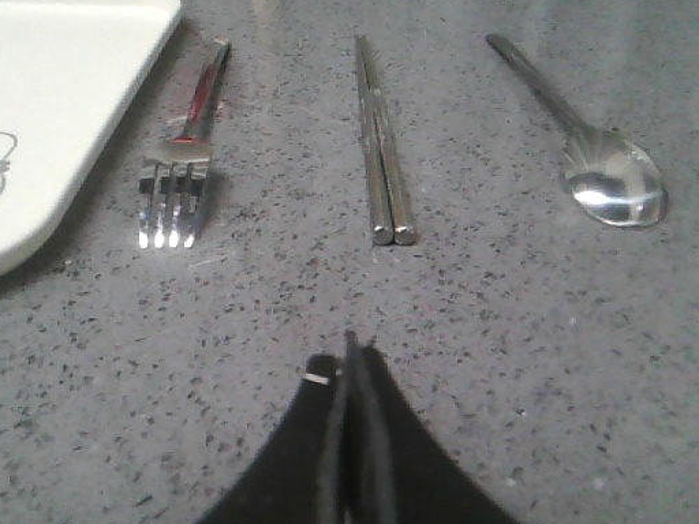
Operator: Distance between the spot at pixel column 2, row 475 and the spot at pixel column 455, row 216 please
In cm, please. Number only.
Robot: 16
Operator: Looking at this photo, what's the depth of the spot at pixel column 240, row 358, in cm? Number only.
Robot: 19
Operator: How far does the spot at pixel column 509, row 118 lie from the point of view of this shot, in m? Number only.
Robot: 0.30
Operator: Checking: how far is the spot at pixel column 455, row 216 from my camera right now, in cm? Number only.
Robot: 24
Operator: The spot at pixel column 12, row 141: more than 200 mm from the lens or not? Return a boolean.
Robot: True
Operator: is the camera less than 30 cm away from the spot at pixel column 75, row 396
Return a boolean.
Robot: True
